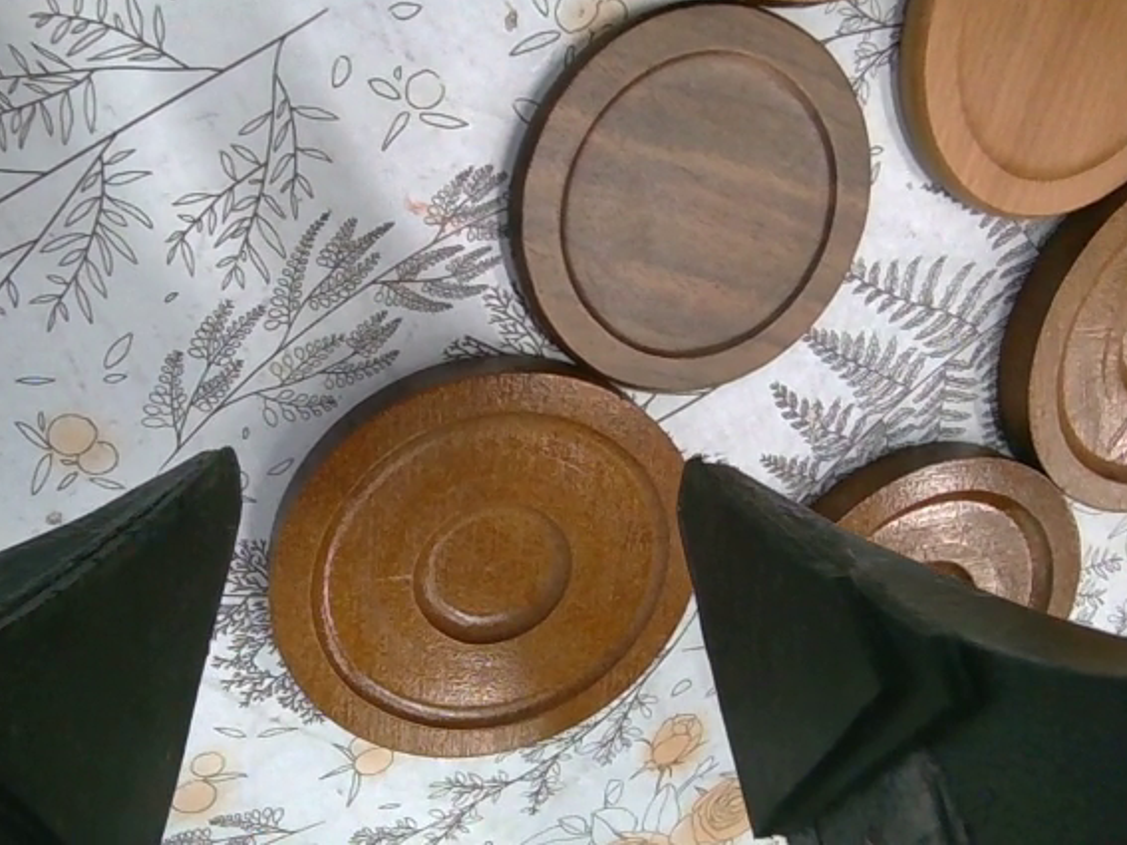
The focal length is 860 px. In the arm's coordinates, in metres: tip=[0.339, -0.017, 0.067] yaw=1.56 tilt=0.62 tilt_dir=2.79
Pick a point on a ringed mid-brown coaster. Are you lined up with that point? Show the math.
Ringed mid-brown coaster: at (688, 213)
Spot straight below the gripper: (417, 405)
Offset right in the picture ≈ 0.065 m
Offset up in the picture ≈ 0.041 m
Picture right, in the arm's axes = (cos(yaw), sin(yaw)) = (cos(1.56), sin(1.56)) = (0.011, 1.000)
Picture up, in the arm's axes = (-sin(yaw), cos(yaw)) = (-1.000, 0.011)
Move = offset right × picture right + offset up × picture up = 0.065 × (0.011, 1.000) + 0.041 × (-1.000, 0.011) = (-0.040, 0.065) m
Target = tip + move = (0.339, -0.017) + (-0.040, 0.065) = (0.299, 0.048) m
Distance to move = √((-0.040)² + 0.065²) = 0.076 m
Lined up (within 0.02 m)? 0.076 ≥ 0.02, so no
